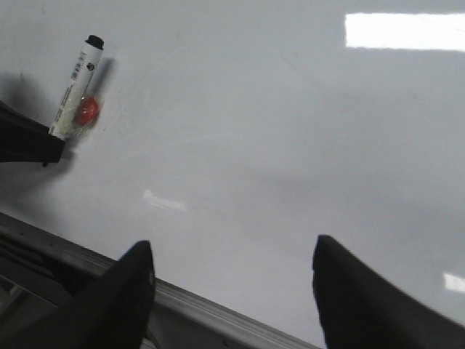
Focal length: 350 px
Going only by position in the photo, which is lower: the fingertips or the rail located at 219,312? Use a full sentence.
The rail located at 219,312 is lower in the photo.
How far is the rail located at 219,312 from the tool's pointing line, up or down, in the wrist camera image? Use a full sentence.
From the hand camera's perspective, the rail located at 219,312 is offset from the gripper centerline by 141 mm down.
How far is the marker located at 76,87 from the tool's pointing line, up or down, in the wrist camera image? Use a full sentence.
From the hand camera's perspective, the marker located at 76,87 is offset from the gripper centerline by 27 mm up.
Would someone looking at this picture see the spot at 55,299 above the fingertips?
No.
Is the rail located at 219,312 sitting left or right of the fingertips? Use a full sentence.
Relative to my fingers, the rail located at 219,312 is on my left.
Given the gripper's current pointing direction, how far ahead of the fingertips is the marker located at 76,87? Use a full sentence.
For the fingertips to be even with the marker located at 76,87, the arm must advance 215 mm.
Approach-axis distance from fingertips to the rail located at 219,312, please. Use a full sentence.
The rail located at 219,312 lies ahead of the gripper tips, along the gripper axis, by 131 mm.
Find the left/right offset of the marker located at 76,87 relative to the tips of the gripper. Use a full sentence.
The left/right displacement of the marker located at 76,87 relative to the tool tip is 134 mm left.
